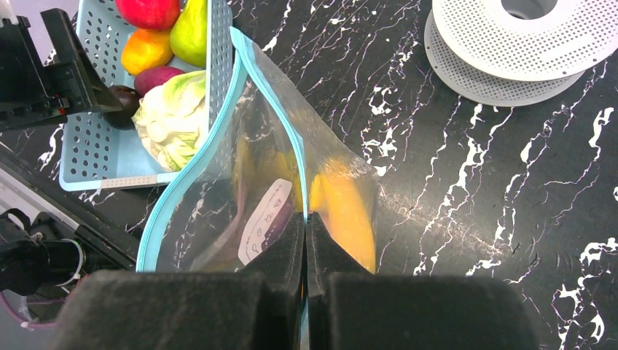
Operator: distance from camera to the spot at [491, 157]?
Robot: 37.6cm
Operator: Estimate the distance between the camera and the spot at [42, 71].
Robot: 31.1cm
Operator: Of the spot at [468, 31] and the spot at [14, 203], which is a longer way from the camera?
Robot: The spot at [14, 203]
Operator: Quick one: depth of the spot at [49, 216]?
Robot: 48.9cm
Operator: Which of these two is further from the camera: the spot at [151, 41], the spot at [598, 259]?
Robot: The spot at [151, 41]
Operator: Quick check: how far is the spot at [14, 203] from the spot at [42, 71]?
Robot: 33.0cm
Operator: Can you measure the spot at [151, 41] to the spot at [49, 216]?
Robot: 31.7cm
